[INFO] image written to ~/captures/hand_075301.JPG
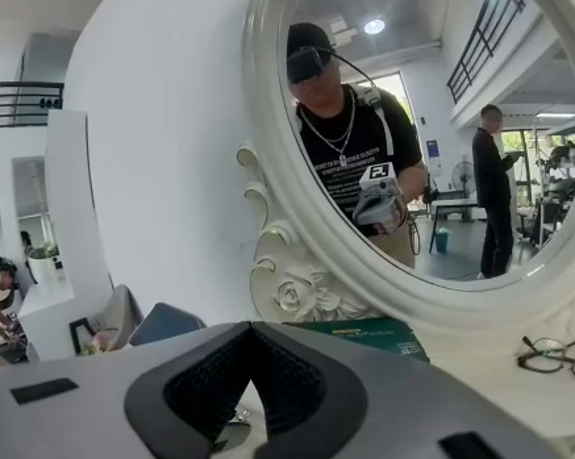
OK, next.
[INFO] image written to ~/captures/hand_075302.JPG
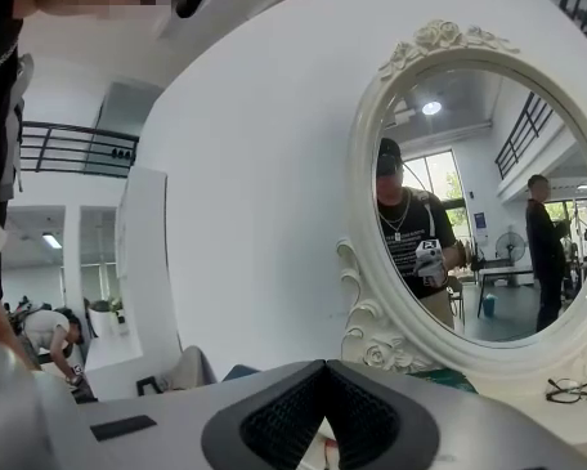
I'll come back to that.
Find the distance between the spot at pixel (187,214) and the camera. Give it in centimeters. The spot at pixel (187,214) sits about 90.9 centimeters away.
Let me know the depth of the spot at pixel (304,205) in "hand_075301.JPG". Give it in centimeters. The depth is 25.2 centimeters.
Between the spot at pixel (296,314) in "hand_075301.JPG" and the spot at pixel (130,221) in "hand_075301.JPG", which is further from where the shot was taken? The spot at pixel (130,221) in "hand_075301.JPG" is the farther one.
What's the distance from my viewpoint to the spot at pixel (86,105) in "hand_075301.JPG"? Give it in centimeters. About 70.1 centimeters.
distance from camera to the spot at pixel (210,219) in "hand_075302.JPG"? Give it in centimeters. 75.7 centimeters, roughly.
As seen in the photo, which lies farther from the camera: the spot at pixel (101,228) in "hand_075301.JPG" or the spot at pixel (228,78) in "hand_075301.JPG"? That's the spot at pixel (101,228) in "hand_075301.JPG".
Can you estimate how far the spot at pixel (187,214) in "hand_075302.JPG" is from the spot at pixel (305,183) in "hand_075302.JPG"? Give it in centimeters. Roughly 68.8 centimeters.
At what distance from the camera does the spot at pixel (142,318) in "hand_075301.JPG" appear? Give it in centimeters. 71.5 centimeters, roughly.
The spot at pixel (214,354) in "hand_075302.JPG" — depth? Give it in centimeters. The depth is 74.0 centimeters.
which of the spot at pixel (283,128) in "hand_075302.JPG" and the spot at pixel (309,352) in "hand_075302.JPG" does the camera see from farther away The spot at pixel (283,128) in "hand_075302.JPG" is more distant.
